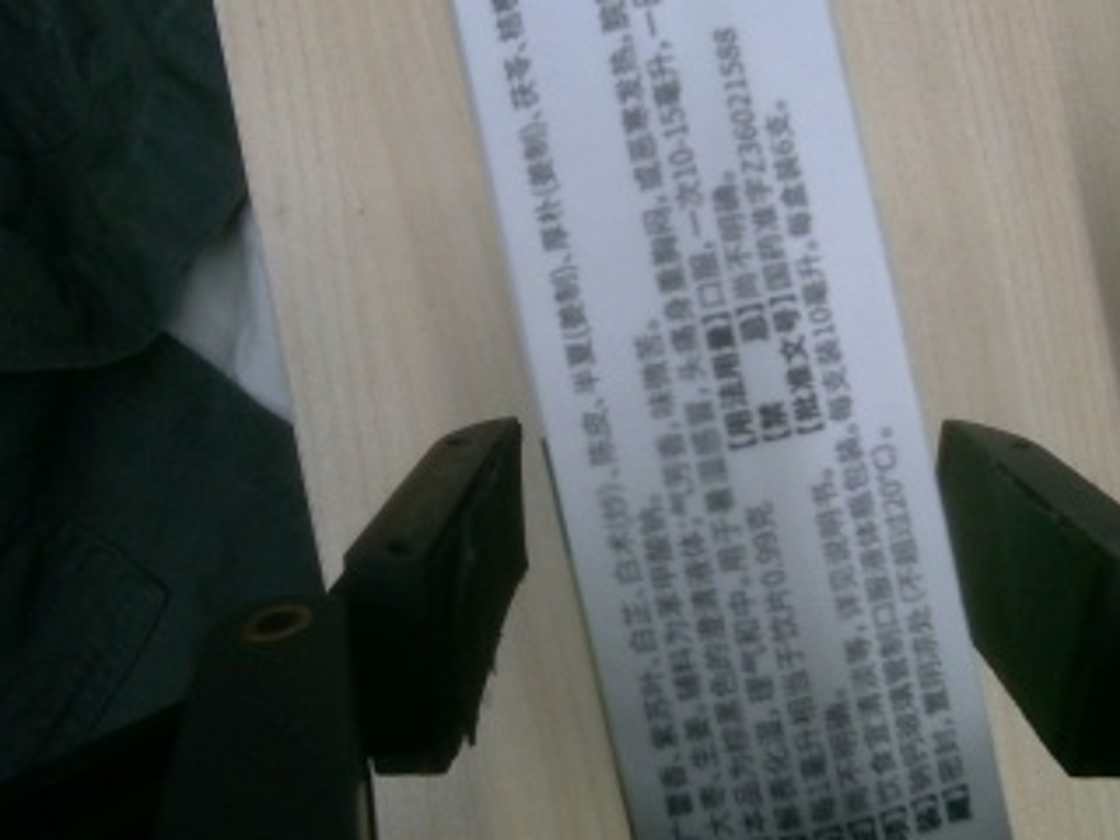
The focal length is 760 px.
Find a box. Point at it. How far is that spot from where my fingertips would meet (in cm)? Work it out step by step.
Where the fingertips would meet: pixel (716, 464), depth ≈ 11.2 cm
Box: pixel (726, 579), depth ≈ 5.4 cm
Forward = object depth - fingertip depth = 5.4 - 11.2 = -5.8 cm
Right of the fingertips ≈ -0.4 cm
Down from the fingertips ≈ 0.5 cm
Total distance = √(forward² + right² + down²) = √((-5.8)² + (-0.4)² + 0.5²) = 5.8 cm
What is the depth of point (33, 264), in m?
0.189
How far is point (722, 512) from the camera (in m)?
0.054
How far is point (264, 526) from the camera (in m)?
0.221
